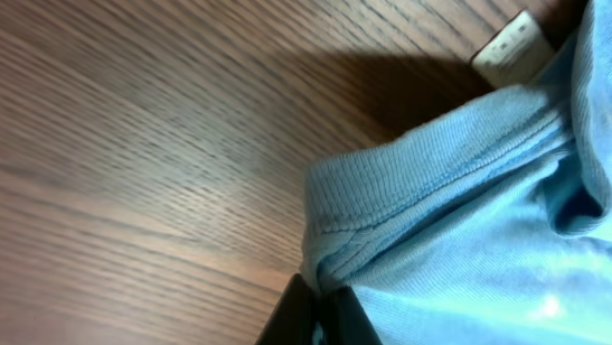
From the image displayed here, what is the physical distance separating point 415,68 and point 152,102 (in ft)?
0.34

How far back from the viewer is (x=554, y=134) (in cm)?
13.2

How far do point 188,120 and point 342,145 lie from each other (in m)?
0.06

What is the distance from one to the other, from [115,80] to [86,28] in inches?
0.74

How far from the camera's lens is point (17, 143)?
14.6 cm

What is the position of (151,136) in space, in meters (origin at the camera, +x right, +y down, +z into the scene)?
(-0.062, -0.015, 0.148)

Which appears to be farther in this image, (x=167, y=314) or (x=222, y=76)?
(x=167, y=314)

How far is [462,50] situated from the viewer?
0.454 feet

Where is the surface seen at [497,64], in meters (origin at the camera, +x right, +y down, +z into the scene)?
(0.078, -0.044, 0.142)

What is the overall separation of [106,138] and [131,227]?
4.7 cm

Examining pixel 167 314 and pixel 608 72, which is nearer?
pixel 608 72

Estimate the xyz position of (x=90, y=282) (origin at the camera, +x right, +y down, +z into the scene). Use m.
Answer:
(-0.109, 0.056, 0.189)

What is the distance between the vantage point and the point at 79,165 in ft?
0.50

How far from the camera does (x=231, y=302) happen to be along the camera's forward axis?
20.6cm

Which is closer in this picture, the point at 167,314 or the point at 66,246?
the point at 66,246

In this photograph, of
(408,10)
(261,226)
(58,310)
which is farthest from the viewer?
(58,310)

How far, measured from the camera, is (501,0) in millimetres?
129

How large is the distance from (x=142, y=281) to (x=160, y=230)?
37 mm

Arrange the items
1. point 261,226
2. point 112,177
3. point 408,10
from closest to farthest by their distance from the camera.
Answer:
point 408,10
point 112,177
point 261,226

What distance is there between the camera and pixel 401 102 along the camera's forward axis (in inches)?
5.83

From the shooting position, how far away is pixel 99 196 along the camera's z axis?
16.2 cm

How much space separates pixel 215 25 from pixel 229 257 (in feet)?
0.37

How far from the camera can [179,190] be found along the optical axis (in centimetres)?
16.3
